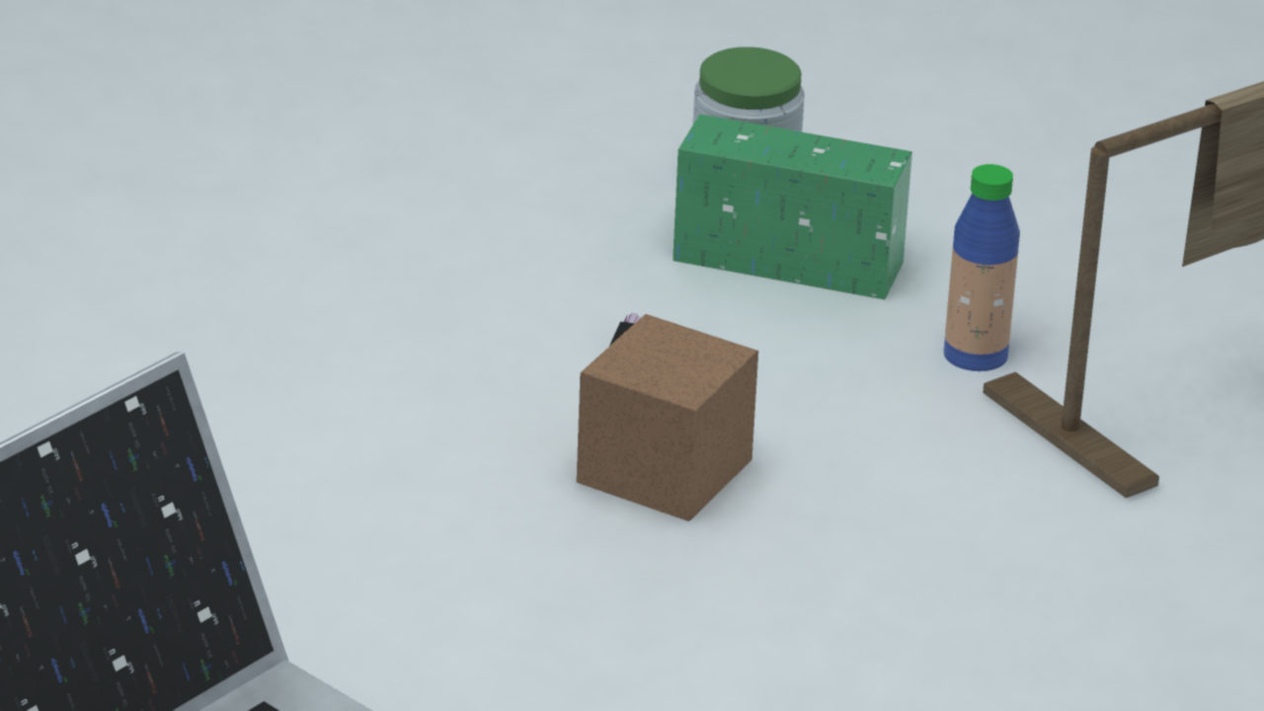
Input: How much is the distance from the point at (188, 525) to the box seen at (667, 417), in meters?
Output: They're about 0.37 metres apart.
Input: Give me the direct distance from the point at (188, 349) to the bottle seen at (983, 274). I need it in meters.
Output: It comes to 0.58 metres.
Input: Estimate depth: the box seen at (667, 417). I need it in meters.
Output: Roughly 2.85 metres from the viewpoint.
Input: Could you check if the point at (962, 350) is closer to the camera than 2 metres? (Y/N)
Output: N
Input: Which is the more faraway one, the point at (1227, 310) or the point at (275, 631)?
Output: I'd go with the point at (1227, 310).
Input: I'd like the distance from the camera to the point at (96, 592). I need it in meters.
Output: Estimated at 2.61 metres.
